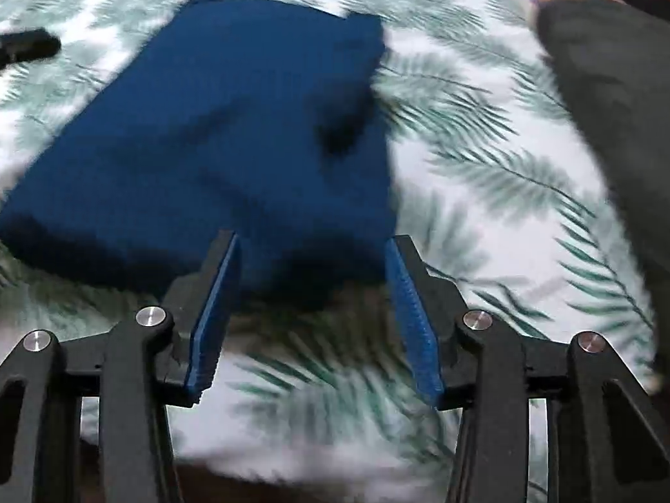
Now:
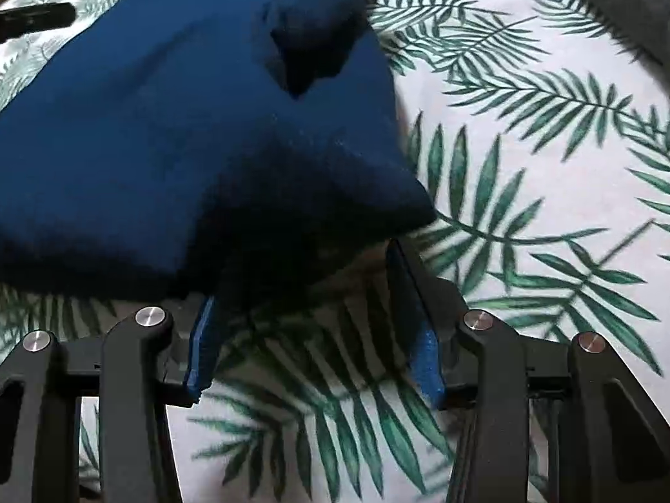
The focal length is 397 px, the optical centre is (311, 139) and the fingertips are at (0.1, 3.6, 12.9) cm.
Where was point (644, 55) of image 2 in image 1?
[592, 148]
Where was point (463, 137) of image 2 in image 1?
[433, 198]
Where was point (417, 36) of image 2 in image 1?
[410, 105]
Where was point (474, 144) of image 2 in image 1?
[441, 205]
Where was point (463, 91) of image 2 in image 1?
[440, 160]
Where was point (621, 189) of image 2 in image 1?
[546, 252]
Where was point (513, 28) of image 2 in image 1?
[492, 106]
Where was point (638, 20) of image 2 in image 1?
[596, 123]
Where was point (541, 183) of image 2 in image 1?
[487, 240]
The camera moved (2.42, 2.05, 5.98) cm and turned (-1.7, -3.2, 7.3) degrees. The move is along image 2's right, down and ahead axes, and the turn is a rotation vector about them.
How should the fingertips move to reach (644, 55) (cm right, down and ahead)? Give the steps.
Match in image 1: (592, 148)
Lens distortion: too large to triangulate
Depth by eye ≈ 18.0 cm
Right of the camera ≈ 21.0 cm
Down from the camera ≈ -5.3 cm
Offset = (right, down, depth) − fingertips = (21.0, -5.3, 18.0) − (0.1, 3.6, 12.9) = (20.9, -8.9, 5.1) cm
Is that point where the fingertips would close? no
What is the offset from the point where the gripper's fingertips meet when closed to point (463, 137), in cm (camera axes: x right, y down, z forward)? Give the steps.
Match in image 1: (433, 198)
Lens distortion: too large to triangulate
Depth by eye ≈ 17.4 cm
Right of the camera ≈ 7.0 cm
Down from the camera ≈ -0.1 cm
Offset = (right, down, depth) − fingertips = (7.0, -0.1, 17.4) − (0.1, 3.6, 12.9) = (6.9, -3.7, 4.5) cm
Is that point where the fingertips would close? no
